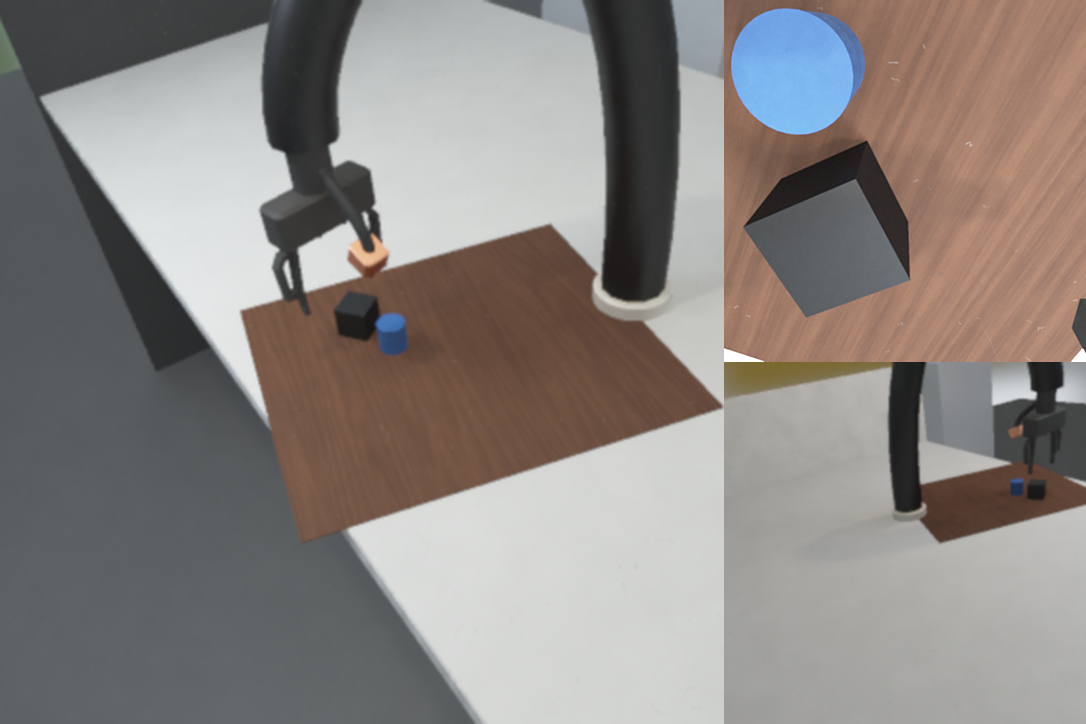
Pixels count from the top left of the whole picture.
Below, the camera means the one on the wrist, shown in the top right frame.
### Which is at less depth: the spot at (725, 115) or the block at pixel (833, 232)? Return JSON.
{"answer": "block at pixel (833, 232)"}

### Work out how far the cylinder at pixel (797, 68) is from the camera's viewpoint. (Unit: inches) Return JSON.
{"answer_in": 4.0}

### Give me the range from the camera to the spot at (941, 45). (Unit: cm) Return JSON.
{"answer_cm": 13.4}

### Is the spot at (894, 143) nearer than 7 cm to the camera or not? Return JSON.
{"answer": false}

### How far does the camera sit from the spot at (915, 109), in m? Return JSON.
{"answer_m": 0.143}

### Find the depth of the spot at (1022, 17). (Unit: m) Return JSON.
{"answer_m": 0.131}

